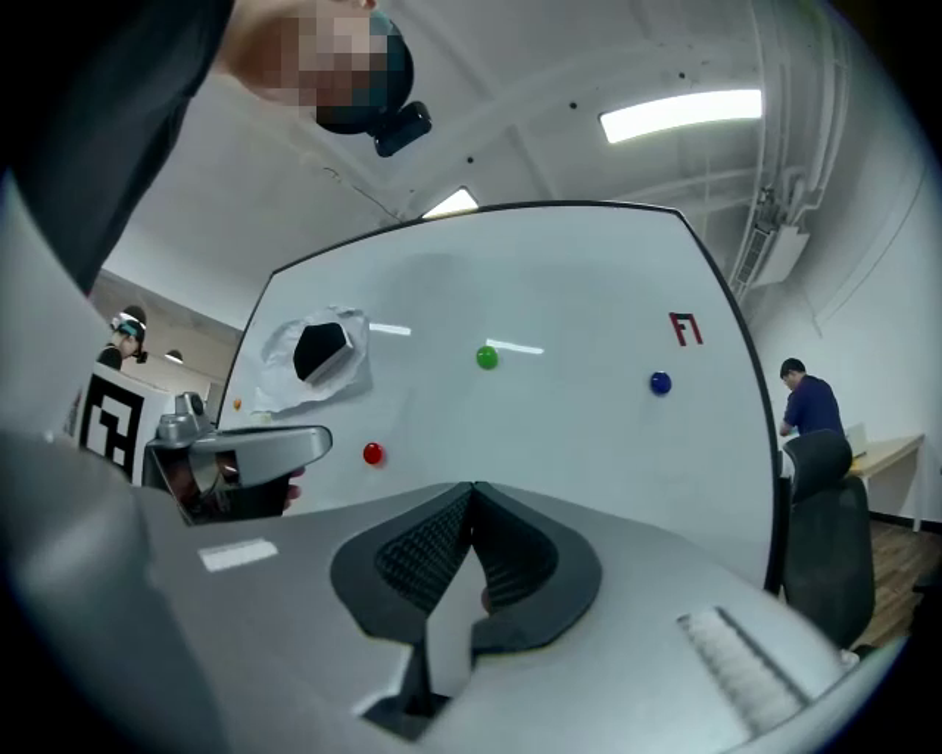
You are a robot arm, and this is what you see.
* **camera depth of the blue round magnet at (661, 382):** 24.0 cm.
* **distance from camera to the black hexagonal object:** 33.3 cm.
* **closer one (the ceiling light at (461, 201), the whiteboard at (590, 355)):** The whiteboard.
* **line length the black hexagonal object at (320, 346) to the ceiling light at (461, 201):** 159.6 cm.
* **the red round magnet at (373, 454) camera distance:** 27.8 cm.
